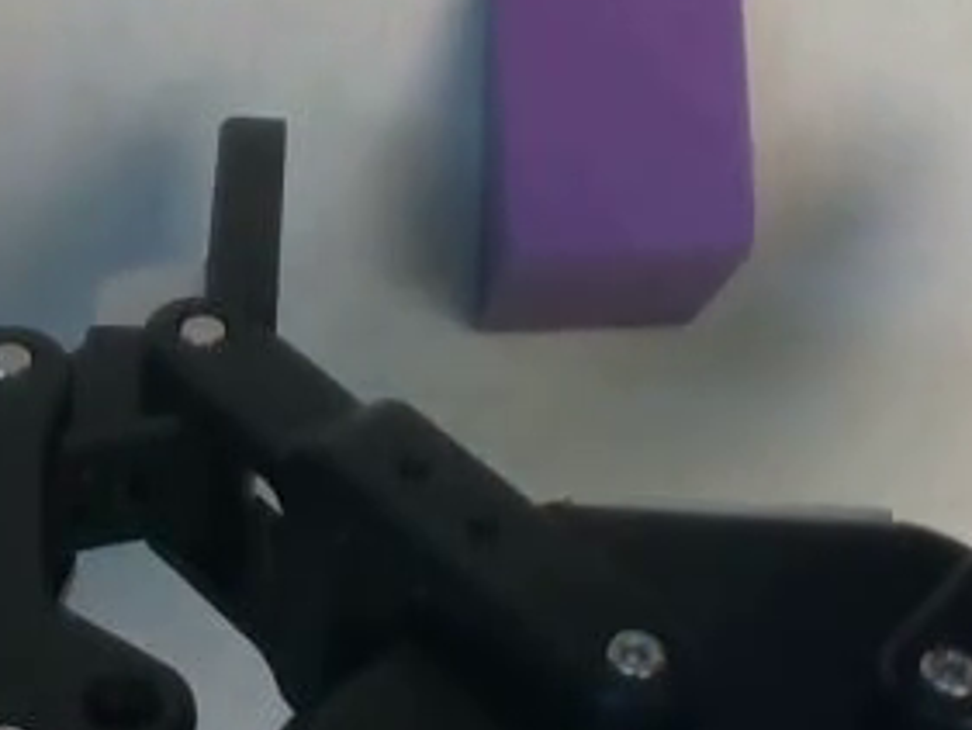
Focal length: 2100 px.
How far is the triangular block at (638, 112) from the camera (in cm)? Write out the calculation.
Real span ≈ 2.9 cm
Edges: (492, 112), (748, 112)
Apparent span = 748 - 492 = 256 px
Depth = focal length * real span / apparent span = 2100 * 2.9 / 256 = 23.8 cm
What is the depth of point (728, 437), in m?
0.290
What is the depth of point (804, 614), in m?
0.144
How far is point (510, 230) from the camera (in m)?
0.237
